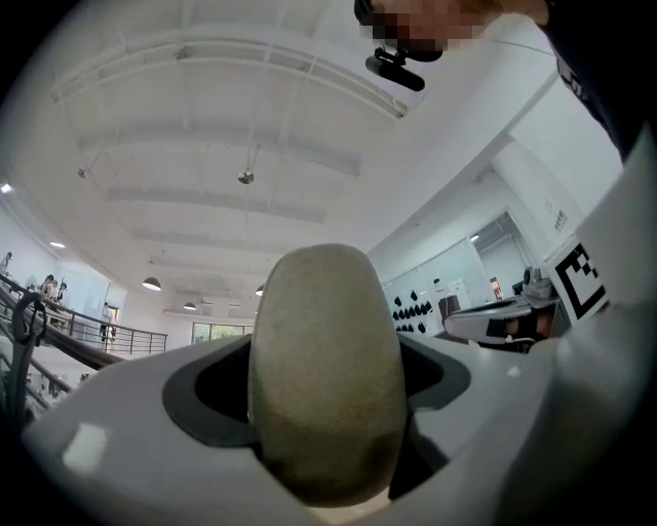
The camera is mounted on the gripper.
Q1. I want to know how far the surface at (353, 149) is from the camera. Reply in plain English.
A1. Roughly 2.27 m.

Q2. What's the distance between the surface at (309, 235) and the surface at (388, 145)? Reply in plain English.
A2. My estimate is 3.00 m.

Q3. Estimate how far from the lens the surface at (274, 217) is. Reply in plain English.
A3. Roughly 3.53 m from the viewpoint.

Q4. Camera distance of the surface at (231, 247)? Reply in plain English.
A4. 4.09 m or so.

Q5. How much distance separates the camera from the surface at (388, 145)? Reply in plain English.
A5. 1.87 m from the camera.

